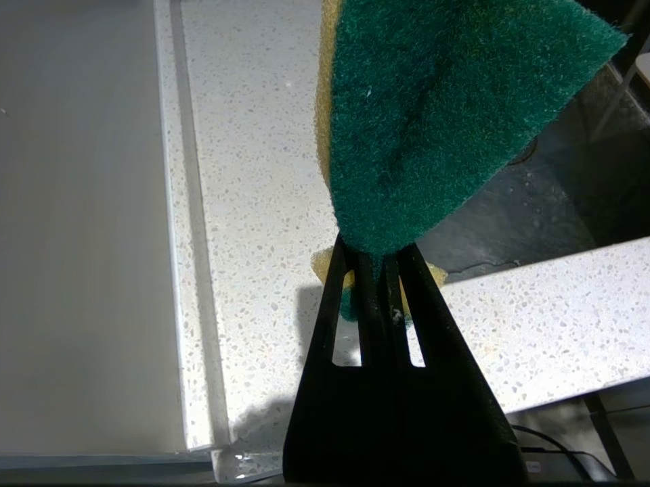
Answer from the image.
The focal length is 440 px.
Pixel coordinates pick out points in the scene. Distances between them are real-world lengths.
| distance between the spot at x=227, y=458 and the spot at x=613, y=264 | 32.4 cm. |
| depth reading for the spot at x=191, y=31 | 48.6 cm. |
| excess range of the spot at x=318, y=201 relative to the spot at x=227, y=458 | 9.6 cm. |
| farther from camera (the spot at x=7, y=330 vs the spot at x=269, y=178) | The spot at x=269, y=178. |
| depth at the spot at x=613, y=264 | 34.2 cm. |
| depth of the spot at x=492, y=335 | 31.8 cm. |
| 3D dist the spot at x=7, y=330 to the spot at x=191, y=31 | 34.7 cm. |
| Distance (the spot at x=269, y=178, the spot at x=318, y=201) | 5.1 cm. |
